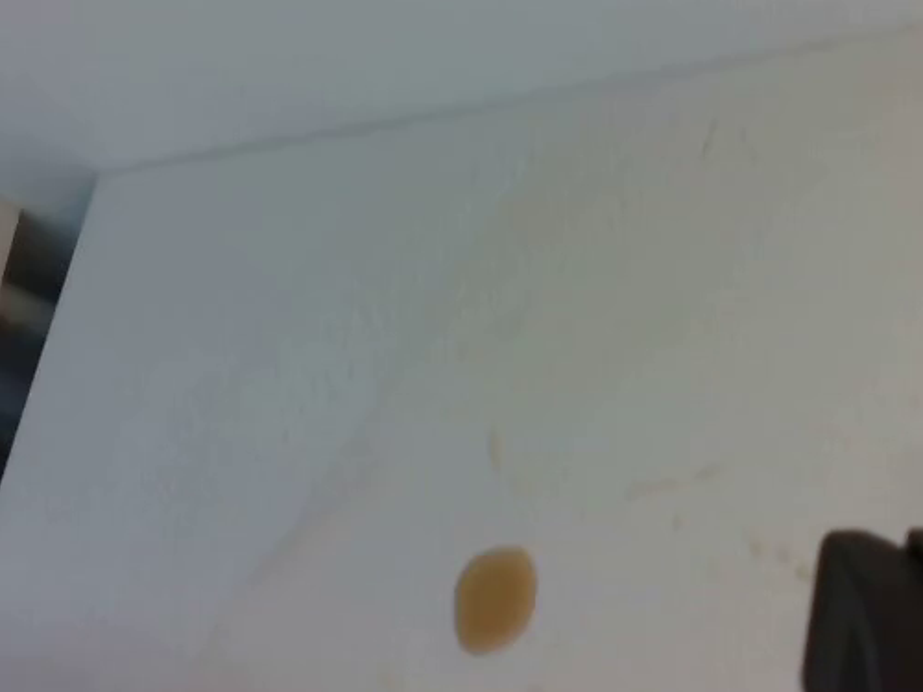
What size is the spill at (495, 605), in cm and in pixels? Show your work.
True span ~ 4.3 cm
Edge pixels: (495, 548), (495, 650)
Span in pixels = 650 - 548 = 102 px
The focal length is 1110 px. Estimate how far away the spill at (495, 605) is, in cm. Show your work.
Distance from the camera = focal length * true span / span in pixels = 1110 * 4.3 / 102 = 46.8 cm
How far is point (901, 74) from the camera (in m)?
0.481
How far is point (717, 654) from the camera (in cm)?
42.5
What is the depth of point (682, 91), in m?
0.537
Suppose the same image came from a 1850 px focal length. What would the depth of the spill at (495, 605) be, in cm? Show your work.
Distance from the camera = focal length * true span / span in pixels = 1850 * 4.3 / 102 = 78.0 cm
